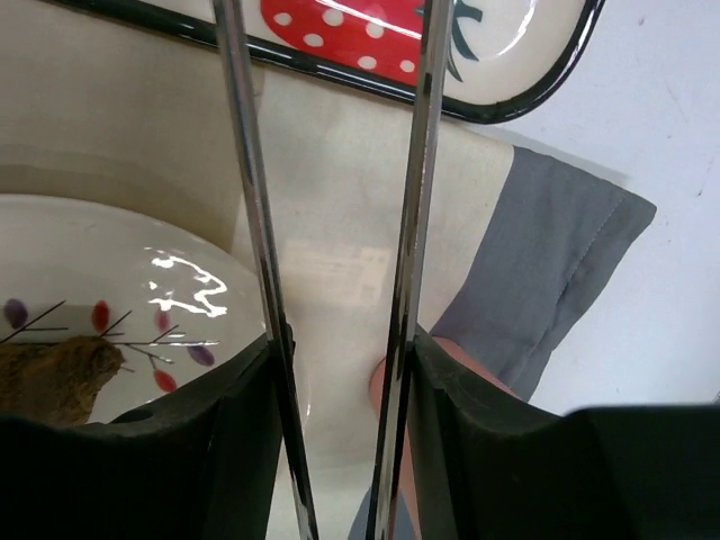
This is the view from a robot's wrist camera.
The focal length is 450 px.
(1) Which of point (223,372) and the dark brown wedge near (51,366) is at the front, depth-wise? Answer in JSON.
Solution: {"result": "point (223,372)"}
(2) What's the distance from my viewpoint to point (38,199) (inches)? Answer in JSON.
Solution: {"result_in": 5.6}
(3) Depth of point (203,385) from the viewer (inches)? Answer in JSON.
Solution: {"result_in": 3.6}
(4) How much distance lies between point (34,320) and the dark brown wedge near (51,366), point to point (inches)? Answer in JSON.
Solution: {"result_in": 0.9}
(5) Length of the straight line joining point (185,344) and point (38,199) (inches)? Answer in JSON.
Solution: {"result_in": 3.0}
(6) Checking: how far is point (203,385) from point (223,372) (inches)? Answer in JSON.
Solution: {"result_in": 0.3}
